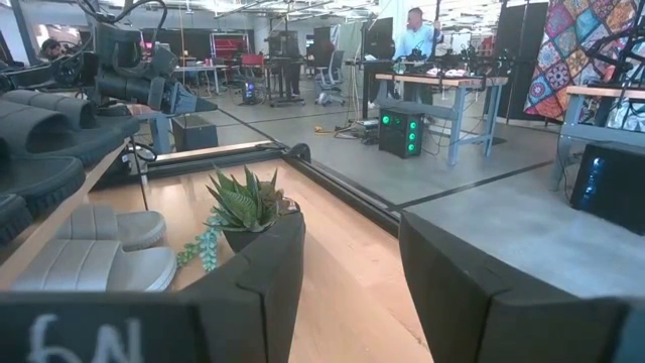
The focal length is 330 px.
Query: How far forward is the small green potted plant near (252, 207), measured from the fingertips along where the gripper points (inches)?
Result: ~9.4in
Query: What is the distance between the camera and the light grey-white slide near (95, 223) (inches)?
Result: ~16.0in
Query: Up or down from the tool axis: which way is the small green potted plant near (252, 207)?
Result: down
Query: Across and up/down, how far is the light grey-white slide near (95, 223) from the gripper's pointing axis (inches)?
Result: left: 11.6in, down: 5.4in
